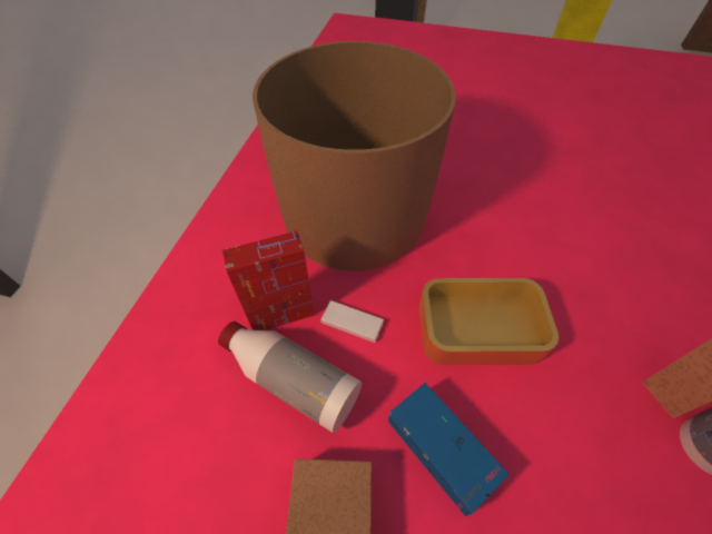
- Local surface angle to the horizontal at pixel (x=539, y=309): 88°
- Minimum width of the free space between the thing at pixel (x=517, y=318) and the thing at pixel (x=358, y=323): 4.4 cm
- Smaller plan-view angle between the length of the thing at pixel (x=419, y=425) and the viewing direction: 39°
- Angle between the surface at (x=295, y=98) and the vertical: 1°
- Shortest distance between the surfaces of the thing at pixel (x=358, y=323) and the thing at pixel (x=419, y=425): 7.4 cm
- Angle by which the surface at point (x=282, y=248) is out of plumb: 89°
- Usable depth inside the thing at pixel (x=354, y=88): 18.2 cm
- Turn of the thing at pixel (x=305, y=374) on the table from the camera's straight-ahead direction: 59°
